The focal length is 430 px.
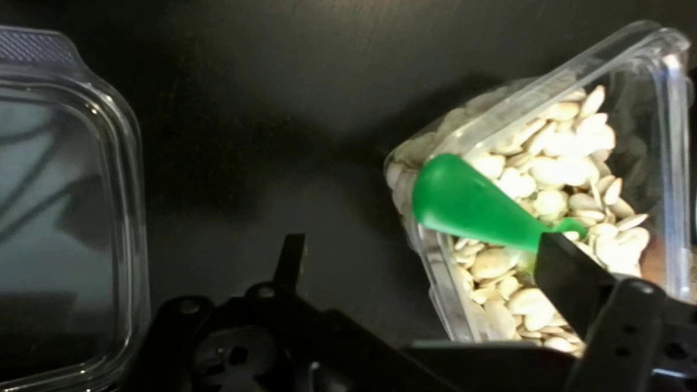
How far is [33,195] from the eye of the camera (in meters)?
0.145

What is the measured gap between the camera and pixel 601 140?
194mm

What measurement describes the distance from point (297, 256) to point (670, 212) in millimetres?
187

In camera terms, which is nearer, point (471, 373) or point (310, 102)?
point (471, 373)

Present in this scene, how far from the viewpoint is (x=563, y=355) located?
93 mm

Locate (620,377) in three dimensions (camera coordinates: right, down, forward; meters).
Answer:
(0.048, 0.032, 0.076)

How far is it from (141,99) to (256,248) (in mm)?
77

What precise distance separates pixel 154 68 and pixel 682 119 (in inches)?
8.51

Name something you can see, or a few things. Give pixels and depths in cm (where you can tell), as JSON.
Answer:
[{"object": "clear lid", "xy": [127, 218]}, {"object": "green spoon", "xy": [469, 203], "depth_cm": 14.3}]

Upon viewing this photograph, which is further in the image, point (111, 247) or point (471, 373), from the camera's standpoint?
point (111, 247)

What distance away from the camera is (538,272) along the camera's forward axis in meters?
0.161

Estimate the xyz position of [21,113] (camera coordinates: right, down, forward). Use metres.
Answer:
(-0.105, -0.027, 0.137)

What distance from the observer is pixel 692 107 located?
223 mm

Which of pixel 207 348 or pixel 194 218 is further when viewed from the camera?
pixel 194 218

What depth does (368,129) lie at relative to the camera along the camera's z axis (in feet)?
0.659

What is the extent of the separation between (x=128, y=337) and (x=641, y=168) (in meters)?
0.240

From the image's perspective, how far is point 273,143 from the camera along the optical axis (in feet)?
0.601

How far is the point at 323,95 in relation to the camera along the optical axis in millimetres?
187
